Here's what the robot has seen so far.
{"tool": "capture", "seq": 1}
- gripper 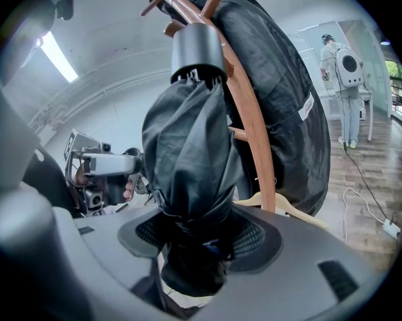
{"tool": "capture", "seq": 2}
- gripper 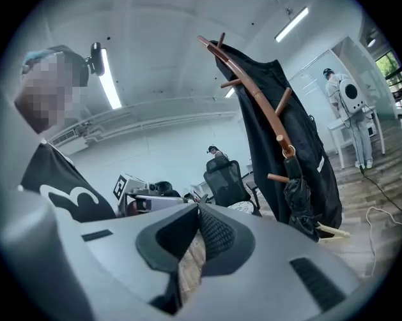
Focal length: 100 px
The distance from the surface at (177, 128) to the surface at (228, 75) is 3.185 meters.
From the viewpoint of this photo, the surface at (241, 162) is 4.101 meters away.
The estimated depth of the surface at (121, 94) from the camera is 2.077 meters.
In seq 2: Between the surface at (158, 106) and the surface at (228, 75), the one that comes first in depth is the surface at (228, 75).
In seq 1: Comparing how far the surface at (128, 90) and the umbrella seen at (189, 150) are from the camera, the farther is the surface at (128, 90).
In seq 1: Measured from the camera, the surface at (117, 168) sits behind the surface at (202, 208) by 0.043 meters.
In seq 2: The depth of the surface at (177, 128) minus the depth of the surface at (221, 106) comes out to -0.648 meters.
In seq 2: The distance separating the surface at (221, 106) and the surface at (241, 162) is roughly 2.692 meters.
